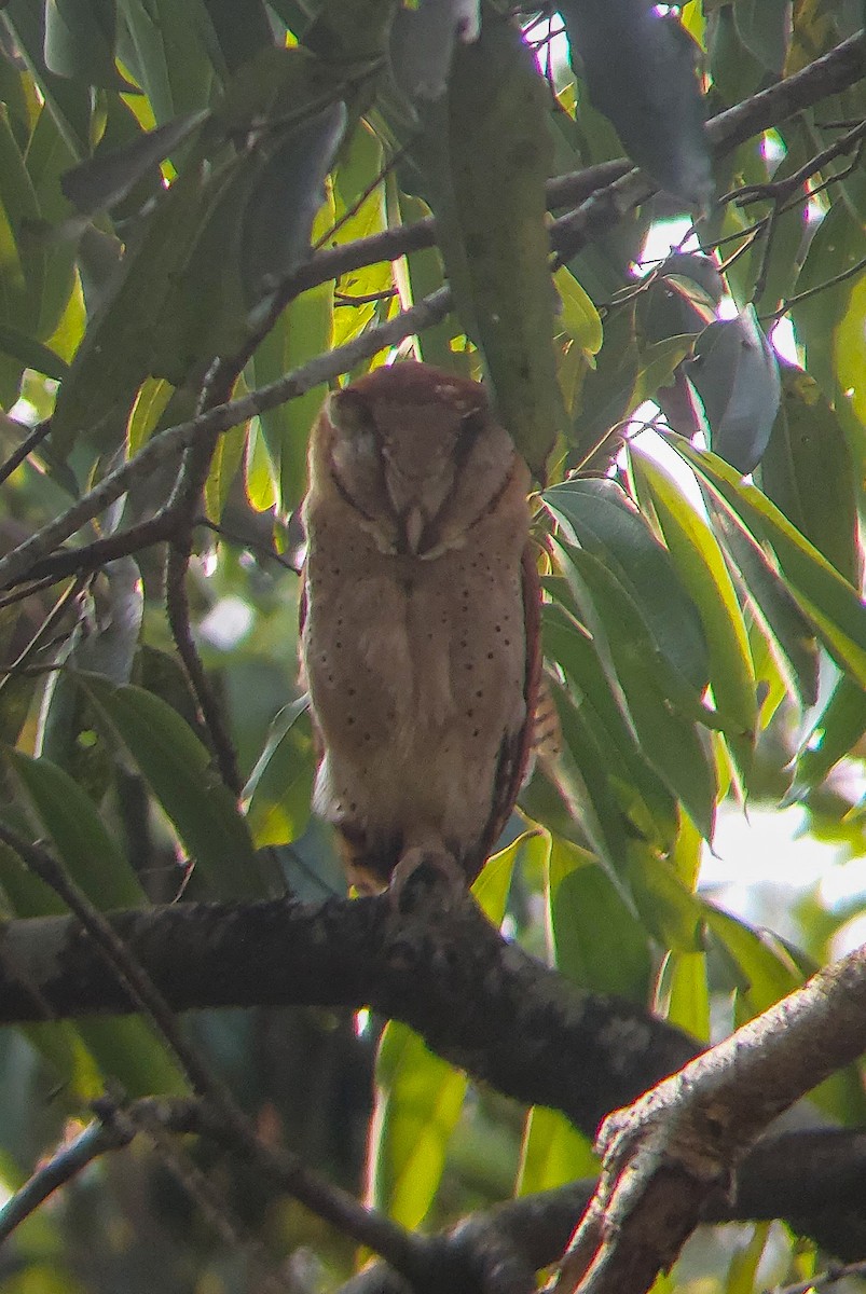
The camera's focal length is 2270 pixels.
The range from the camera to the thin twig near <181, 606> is 1.103 metres.
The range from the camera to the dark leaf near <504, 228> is 0.816 metres.
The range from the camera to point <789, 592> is 1.016 metres.
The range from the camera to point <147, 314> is 0.893 metres.
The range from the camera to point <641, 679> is 1.025 metres.
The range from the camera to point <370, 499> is 1.193 metres.
